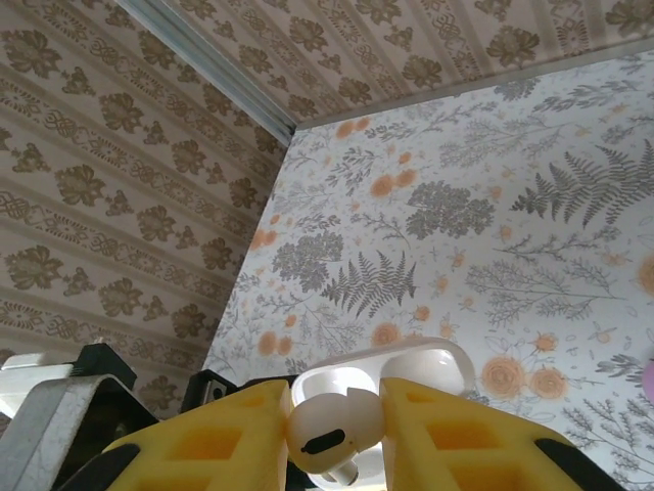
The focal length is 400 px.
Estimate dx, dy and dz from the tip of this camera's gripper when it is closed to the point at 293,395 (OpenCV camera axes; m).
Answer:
(-0.013, 0.015, 0.040)

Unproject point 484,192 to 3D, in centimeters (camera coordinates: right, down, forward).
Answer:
(19.6, -6.6, 50.3)

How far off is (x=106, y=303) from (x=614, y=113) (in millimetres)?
768

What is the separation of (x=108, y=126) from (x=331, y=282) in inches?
17.69

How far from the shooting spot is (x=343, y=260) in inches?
23.86

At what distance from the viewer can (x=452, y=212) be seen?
52.1 cm

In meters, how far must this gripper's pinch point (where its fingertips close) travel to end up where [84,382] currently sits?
0.078

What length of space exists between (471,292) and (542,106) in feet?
0.842

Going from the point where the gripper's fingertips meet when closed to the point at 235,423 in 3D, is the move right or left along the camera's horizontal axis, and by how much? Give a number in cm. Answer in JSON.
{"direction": "left", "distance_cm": 1.8}

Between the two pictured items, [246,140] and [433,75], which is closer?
[433,75]

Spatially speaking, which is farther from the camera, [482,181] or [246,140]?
[246,140]

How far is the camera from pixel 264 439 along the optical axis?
0.214ft

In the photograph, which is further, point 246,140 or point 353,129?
point 246,140

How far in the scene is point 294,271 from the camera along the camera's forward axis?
0.664m

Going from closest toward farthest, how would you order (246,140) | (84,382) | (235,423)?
(235,423)
(84,382)
(246,140)

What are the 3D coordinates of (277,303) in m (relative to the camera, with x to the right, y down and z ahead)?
(-0.087, 0.096, 0.660)

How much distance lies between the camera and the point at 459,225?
1.660ft

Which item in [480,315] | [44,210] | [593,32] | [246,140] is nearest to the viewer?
[480,315]

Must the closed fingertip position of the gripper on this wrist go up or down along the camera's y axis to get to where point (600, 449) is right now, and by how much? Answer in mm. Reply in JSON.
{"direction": "down", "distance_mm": 135}

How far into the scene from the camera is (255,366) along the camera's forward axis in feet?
2.059

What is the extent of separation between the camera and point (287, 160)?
82.5 centimetres

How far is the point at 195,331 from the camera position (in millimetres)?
782

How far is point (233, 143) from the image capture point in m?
0.827

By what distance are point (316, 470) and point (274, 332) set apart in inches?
22.21

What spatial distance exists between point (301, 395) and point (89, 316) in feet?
2.107

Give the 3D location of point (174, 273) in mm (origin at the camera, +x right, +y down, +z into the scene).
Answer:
(-292, 53, 746)

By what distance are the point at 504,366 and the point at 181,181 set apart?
62.2 cm
